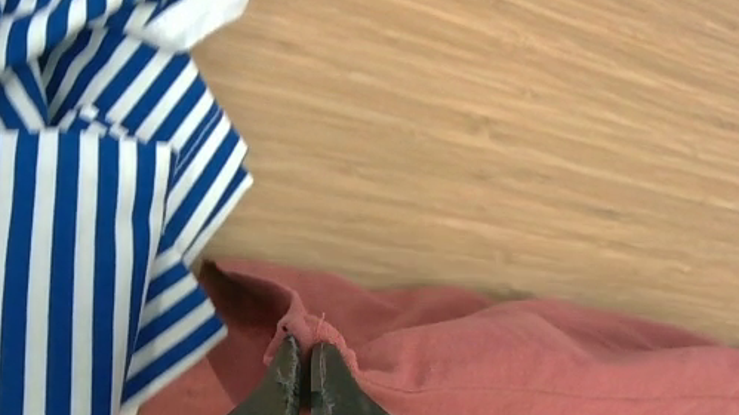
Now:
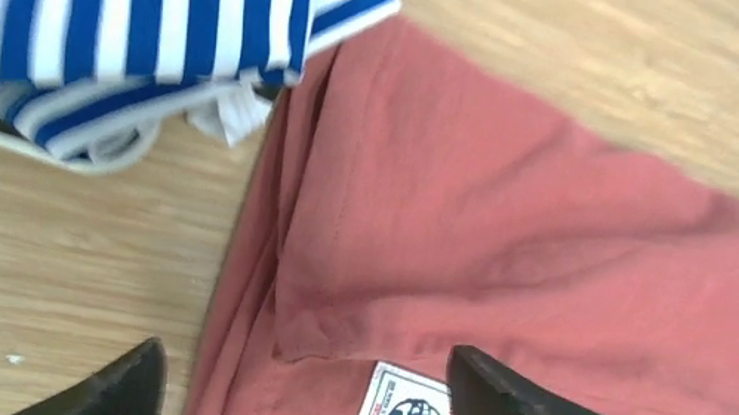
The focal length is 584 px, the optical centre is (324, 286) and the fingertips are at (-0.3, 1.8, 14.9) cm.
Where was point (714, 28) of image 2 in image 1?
[566, 218]
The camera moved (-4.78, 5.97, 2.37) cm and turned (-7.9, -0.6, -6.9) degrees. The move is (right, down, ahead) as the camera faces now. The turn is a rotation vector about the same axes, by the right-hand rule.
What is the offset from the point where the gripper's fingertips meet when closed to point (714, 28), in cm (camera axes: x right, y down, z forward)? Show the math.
Same point in image 1: (566, 218)
Lens distortion: small
With the camera's turn undone = (566, 218) rotated by (7.9, 0.6, 6.9) degrees = (590, 165)
Parallax in y = 165 − 28 = 137 px
Pixels from centre = 165 − 286 = -121 px
Depth = (focal length × move down − pixels from centre × move ahead) / parallax = (584 × 5.97 − (-121) × 2.37) / 137 = (3486.48 − (-286.77)) / 137 = 3773.25 / 137 = 27.5 cm
Right of the camera ≈ 18.6 cm
Down from the camera ≈ -12.4 cm
From the fingertips = (right, down, depth) − fingertips = (18.6, -12.4, 27.5) − (-0.3, 1.8, 14.9) = (18.9, -14.2, 12.6) cm
Is that point where the fingertips would close? no
